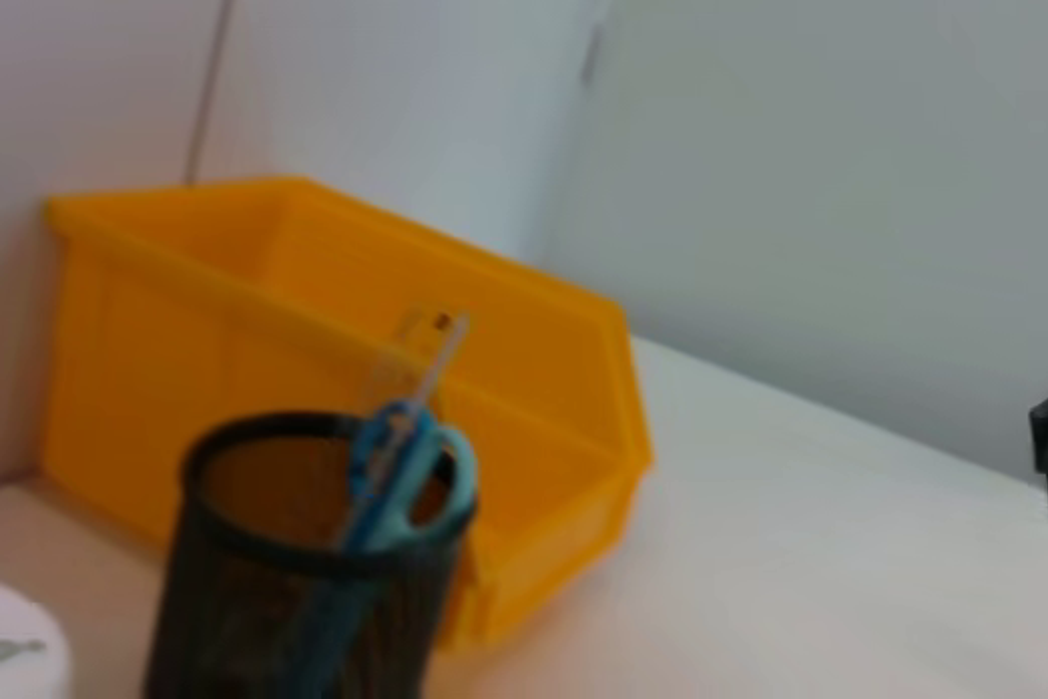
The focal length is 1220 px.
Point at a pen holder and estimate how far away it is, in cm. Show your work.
Location: (304, 581)
Edge pixels: (173, 543), (446, 592)
Apparent span = √((446 - 173)² + (592 - 543)²) = 277 px
Real span ≈ 7.4 cm
Depth = focal length × real span / apparent span = 1220 × 7.4 / 277 = 32.6 cm
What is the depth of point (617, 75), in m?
0.864
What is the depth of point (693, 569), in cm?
56.2
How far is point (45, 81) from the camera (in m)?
0.444
